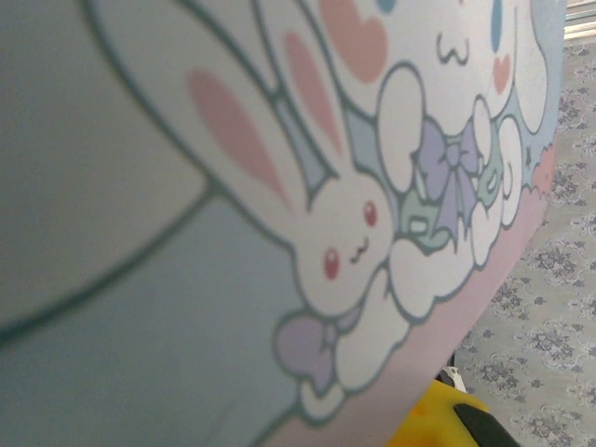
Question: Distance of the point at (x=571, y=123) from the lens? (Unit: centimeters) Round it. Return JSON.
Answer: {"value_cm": 54}

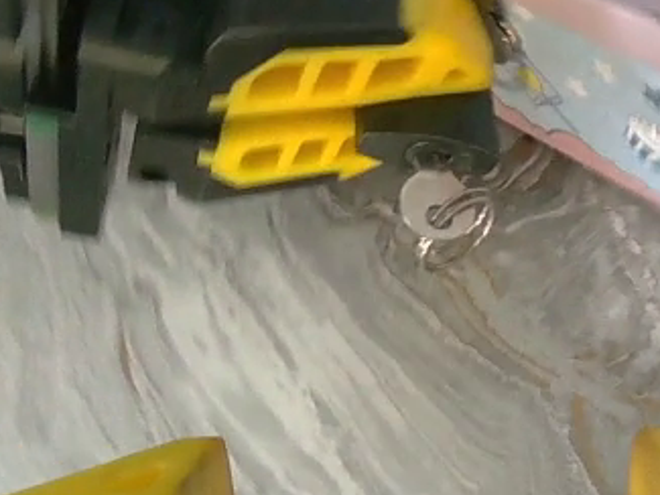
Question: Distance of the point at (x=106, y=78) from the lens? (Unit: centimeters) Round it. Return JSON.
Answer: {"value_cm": 14}

